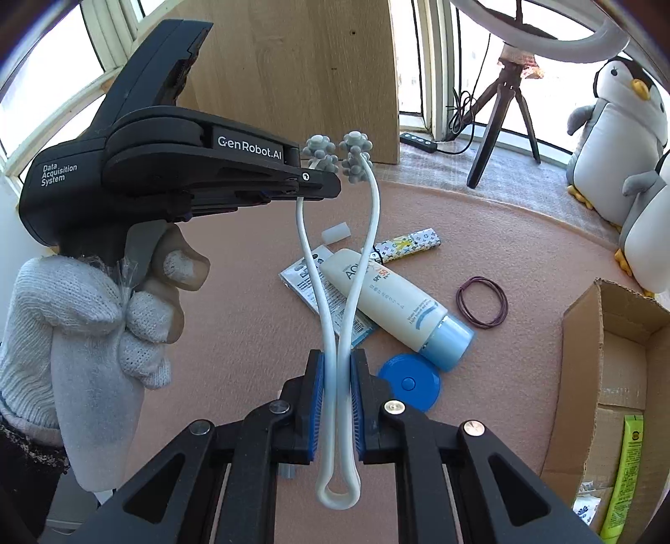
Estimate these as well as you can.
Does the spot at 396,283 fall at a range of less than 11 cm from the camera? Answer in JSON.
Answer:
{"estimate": false}
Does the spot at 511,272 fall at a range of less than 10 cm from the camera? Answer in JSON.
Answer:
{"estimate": false}
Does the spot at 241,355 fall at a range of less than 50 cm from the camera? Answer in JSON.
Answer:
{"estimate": true}
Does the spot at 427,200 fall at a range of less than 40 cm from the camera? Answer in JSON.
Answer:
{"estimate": true}
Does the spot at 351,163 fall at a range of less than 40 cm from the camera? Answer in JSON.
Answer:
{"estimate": true}
